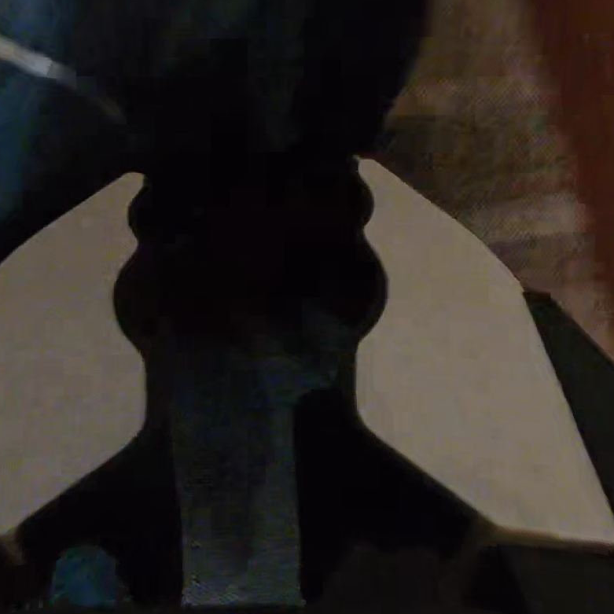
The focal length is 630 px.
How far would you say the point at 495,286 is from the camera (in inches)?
3.81

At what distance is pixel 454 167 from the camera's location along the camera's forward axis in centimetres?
90.3

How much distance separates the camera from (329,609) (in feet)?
0.187

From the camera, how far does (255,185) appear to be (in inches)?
11.04

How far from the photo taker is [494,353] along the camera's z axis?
86 millimetres

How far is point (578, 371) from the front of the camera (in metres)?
0.085

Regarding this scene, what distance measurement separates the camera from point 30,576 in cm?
6.7
